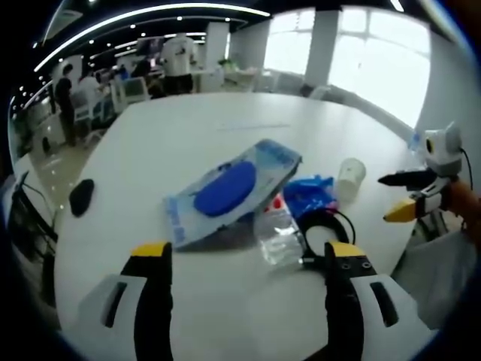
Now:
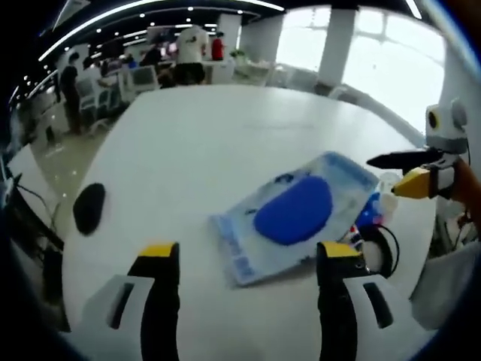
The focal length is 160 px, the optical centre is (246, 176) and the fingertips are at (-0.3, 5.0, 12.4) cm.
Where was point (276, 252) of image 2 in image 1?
[205, 223]
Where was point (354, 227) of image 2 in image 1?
[281, 204]
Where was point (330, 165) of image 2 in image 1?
[261, 150]
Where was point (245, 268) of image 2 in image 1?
[181, 236]
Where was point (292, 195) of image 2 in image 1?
[224, 178]
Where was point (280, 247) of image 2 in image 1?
[209, 219]
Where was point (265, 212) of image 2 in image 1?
[203, 193]
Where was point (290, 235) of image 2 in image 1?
[216, 209]
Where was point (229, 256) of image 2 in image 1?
[171, 227]
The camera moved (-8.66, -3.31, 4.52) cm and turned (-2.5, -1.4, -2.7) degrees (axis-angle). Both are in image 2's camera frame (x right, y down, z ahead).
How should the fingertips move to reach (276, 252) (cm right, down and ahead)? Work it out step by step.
Same point in image 1: (205, 223)
Lens distortion: too large to triangulate
Estimated depth ≈ 16.0 cm
Right of the camera ≈ 3.3 cm
Down from the camera ≈ 8.3 cm
From the fingertips = (right, down, depth) - fingertips = (3.3, 8.3, 16.0) - (-0.3, 5.0, 12.4) = (3.6, 3.3, 3.6) cm
Between the fingers? no
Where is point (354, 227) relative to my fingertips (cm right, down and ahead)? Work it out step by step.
Same point in image 1: (281, 204)
Lens distortion: too large to triangulate
Estimated depth ≈ 16.4 cm
Right of the camera ≈ 13.8 cm
Down from the camera ≈ 6.5 cm
From the fingertips = (right, down, depth) - fingertips = (13.8, 6.5, 16.4) - (-0.3, 5.0, 12.4) = (14.1, 1.5, 4.0) cm
Between the fingers? no
